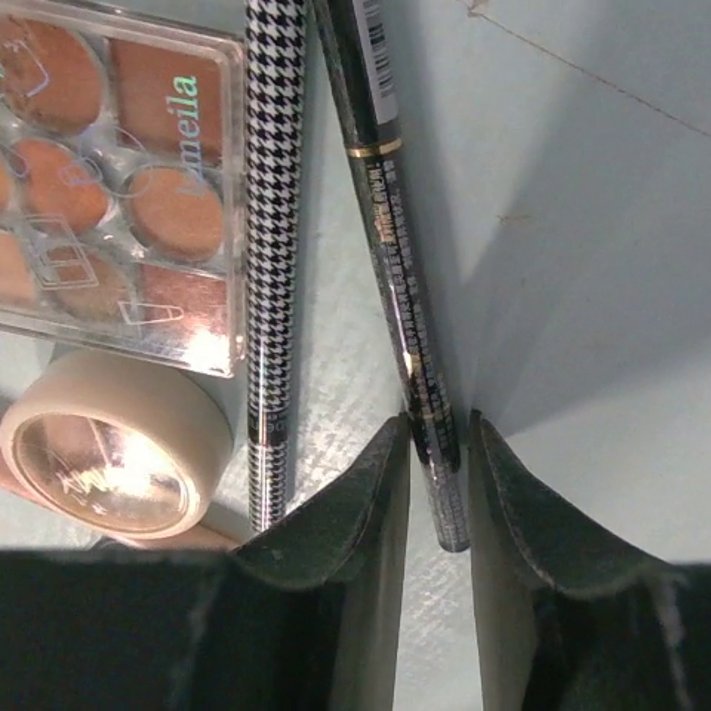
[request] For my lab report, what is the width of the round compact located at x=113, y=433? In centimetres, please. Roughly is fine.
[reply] 5 cm
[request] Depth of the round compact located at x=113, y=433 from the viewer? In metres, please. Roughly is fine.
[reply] 0.14 m
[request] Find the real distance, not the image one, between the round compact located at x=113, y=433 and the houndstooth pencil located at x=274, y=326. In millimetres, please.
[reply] 48 mm
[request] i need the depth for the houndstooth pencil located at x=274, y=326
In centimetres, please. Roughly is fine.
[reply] 13 cm
